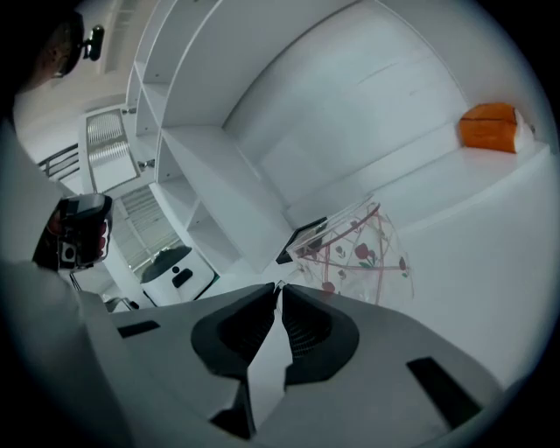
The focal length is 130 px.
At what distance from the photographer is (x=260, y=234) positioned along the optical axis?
394 millimetres

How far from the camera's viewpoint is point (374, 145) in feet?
0.897

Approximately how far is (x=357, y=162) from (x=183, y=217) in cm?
64.6

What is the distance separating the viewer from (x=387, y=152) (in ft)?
0.870

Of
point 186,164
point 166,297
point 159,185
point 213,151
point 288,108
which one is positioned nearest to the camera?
point 186,164

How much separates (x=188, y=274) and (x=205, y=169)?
891 mm

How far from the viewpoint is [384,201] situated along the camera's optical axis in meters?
0.292

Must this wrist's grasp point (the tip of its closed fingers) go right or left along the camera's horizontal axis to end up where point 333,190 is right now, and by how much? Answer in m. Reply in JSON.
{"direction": "right", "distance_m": 0.165}

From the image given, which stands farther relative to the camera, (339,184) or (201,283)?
(201,283)

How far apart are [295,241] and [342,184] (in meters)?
0.214

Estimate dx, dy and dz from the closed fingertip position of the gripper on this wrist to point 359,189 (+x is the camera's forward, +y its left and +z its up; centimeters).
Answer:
(22.7, -22.6, 14.4)

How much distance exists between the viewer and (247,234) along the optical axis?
360 millimetres

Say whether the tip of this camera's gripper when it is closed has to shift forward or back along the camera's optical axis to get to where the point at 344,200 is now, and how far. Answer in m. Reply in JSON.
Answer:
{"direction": "forward", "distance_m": 0.262}

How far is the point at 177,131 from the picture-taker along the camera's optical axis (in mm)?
285

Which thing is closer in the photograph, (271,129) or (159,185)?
(271,129)

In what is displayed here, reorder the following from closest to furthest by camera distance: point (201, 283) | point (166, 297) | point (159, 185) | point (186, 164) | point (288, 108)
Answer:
point (186, 164), point (288, 108), point (159, 185), point (166, 297), point (201, 283)

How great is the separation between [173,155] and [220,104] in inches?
9.16

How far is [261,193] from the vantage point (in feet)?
1.490

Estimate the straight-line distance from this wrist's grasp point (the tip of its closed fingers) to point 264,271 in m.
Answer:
0.264

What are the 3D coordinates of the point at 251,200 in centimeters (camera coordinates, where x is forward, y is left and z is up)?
(41.1, 9.3, 6.6)

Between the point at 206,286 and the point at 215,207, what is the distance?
0.897 m

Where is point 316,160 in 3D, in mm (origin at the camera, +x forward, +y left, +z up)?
(367, -105, 182)

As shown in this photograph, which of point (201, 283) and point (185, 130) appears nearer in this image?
point (185, 130)

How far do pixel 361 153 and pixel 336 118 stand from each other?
116 millimetres

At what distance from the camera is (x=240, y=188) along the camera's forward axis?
0.394 meters

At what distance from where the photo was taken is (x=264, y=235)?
404 mm

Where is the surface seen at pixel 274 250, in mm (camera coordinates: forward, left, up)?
(413, 21, -92)
